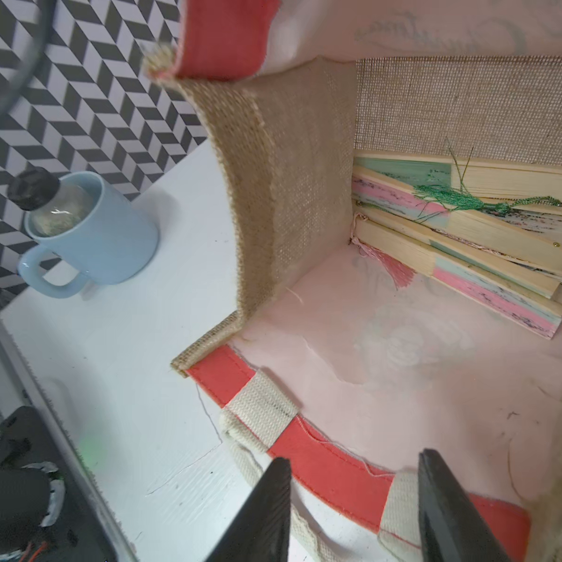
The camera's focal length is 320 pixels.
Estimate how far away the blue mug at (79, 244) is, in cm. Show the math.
Physical size ~ 15.1 cm
Edge pixels: (37, 290), (124, 197)
Size in the image = sqrt((124 - 37)**2 + (290 - 197)**2) = 127 px
Depth = focal length * physical size / size in the image = 320 * 15.1 / 127 = 38.0 cm
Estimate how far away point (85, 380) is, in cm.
37.0
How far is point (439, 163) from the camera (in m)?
0.21
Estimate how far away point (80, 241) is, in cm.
35.5
